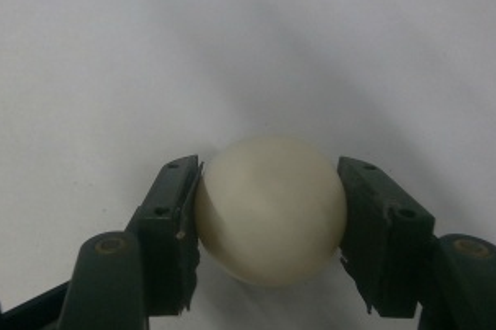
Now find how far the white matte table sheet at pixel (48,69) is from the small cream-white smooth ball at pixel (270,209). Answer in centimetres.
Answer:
~10.4 cm
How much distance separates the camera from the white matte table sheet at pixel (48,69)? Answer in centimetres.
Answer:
~12.8 cm
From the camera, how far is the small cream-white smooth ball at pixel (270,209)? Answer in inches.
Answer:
~2.8 in
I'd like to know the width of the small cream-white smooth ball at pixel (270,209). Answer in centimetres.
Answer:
~3.3 cm
